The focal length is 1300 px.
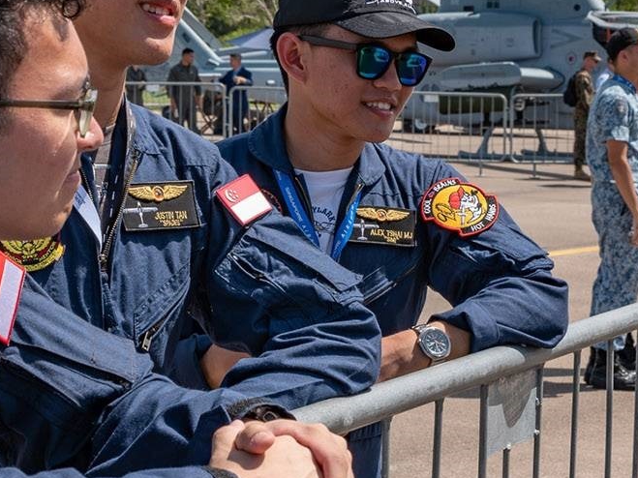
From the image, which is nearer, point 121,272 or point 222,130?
point 121,272

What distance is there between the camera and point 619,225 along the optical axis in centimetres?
812

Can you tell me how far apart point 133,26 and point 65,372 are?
107 cm

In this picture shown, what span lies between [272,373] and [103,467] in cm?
36

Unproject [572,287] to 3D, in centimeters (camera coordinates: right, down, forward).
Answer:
(215, 41, 1097)

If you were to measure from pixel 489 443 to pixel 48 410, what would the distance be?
927mm

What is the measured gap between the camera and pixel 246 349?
279 centimetres

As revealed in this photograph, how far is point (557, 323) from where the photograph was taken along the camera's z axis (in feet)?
9.58

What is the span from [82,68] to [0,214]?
0.28 metres

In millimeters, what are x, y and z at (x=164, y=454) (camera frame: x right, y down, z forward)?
(-248, 346, 2151)

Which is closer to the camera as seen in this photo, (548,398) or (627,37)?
(548,398)

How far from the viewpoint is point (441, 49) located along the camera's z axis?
3420 mm

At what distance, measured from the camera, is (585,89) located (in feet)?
60.8

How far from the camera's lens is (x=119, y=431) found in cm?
219

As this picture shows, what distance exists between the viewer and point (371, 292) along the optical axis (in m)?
3.27

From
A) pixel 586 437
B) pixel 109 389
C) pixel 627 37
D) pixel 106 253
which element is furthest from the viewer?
pixel 627 37

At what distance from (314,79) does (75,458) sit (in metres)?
1.39

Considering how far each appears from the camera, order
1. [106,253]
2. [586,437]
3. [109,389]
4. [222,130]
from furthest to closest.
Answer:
[222,130] → [586,437] → [106,253] → [109,389]

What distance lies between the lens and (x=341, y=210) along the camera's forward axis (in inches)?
132

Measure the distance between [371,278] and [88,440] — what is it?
118 centimetres

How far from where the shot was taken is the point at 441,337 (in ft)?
9.32

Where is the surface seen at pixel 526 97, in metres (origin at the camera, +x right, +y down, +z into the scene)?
(4.15, -2.84, 25.79)

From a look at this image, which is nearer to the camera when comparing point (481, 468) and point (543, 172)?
point (481, 468)
